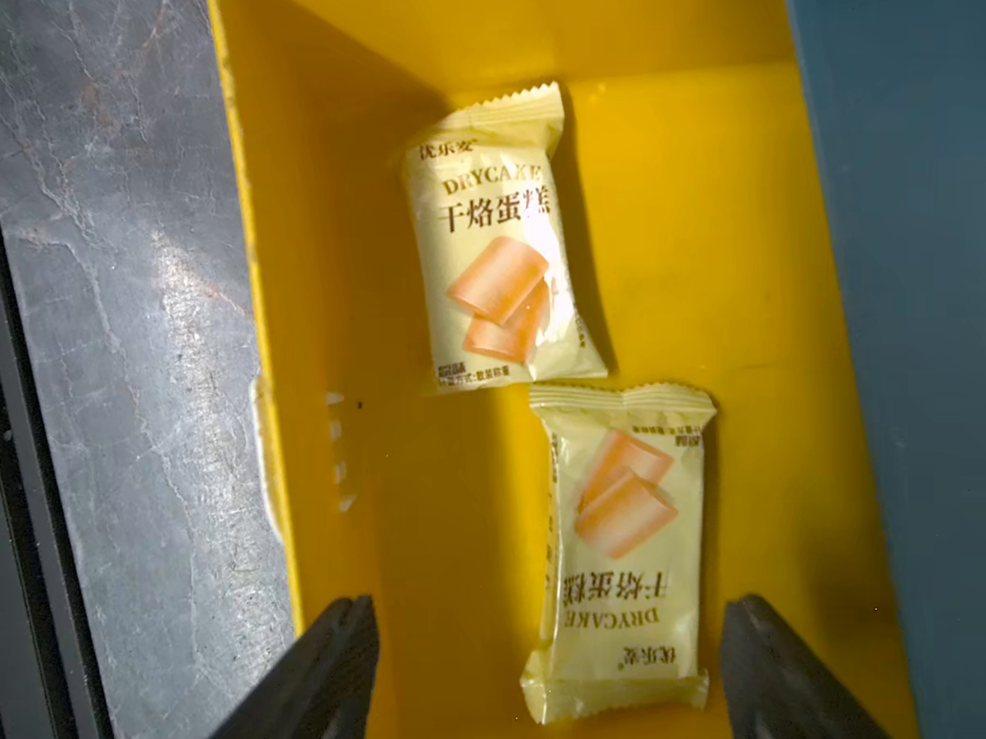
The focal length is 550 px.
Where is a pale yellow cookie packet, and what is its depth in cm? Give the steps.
Pixel: (616, 646)
Endpoints: (548, 552), (701, 556)
Apparent size = √((701 - 548)² + (556 - 552)²) = 153 px
Physical size ≈ 4.3 cm
Depth = focal length · physical size / apparent size = 550 · 4.3 / 153 = 15.5 cm
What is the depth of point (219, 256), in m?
0.30
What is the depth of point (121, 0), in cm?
29.9
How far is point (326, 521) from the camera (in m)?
0.12
